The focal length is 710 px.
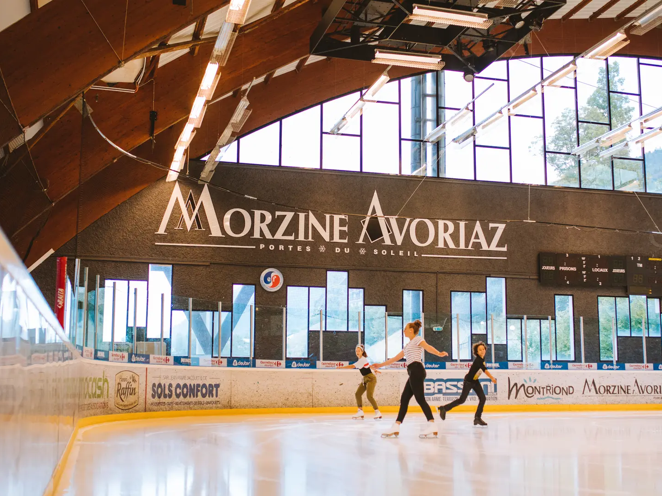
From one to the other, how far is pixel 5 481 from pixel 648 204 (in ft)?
77.2

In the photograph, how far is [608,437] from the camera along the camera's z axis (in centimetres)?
1054

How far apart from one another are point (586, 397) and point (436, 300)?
4.93 m

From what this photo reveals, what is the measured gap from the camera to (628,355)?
752 inches

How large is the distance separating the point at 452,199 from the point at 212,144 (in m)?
7.31

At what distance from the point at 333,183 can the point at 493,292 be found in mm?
5858

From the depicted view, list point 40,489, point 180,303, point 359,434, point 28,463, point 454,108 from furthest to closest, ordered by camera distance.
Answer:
point 454,108
point 180,303
point 359,434
point 40,489
point 28,463

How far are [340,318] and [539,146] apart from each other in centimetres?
930

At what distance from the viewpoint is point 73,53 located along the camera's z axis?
903 centimetres

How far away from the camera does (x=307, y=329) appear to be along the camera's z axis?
1725 cm

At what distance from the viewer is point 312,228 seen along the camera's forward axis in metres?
20.3

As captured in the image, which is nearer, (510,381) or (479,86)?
(510,381)

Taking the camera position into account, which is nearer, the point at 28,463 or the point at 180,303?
the point at 28,463

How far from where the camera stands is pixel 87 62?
928cm

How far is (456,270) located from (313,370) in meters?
6.17

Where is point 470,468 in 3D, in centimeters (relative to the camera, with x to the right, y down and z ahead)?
(137, 216, 686)

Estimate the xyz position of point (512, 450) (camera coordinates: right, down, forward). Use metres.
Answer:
(2.22, 2.48, 8.56)

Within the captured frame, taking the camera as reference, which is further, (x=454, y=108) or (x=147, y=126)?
(x=454, y=108)

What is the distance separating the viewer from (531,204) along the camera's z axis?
867 inches

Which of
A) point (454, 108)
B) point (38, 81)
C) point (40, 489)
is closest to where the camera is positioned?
point (40, 489)

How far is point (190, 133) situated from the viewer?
1469cm

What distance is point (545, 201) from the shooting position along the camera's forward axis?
872 inches

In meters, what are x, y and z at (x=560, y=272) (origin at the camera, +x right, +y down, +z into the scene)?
(6.98, 0.75, 21.21)
